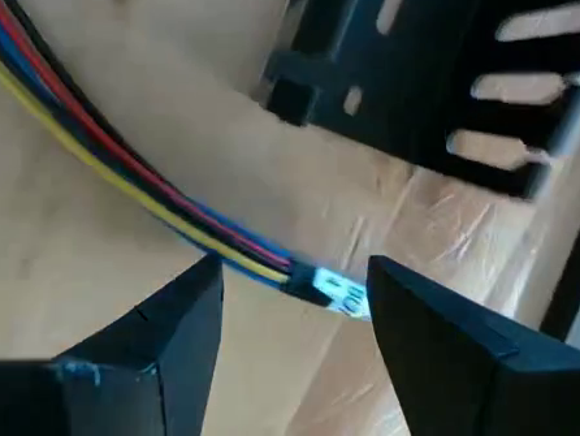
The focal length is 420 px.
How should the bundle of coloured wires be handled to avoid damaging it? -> It should be held gently, without pulling hard on or sharply bending the individual wires.
How should the TCP move, along its own three axes, to reach the small pale connector at (336, 288)? (Unit: m) Return JSON. Positive means right and up and forward. -> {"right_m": 0.013, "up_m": -0.012, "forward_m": 0.012}
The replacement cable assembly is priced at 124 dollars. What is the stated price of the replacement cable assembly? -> The stated price is 124 dollars.
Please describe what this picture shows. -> Two dark gripper fingers are positioned around the pale, marked end of a multicoloured wire bundle on a brown surface, with a black slotted part nearby.
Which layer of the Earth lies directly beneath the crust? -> The mantle
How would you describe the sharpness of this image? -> Somewhat blurry and soft
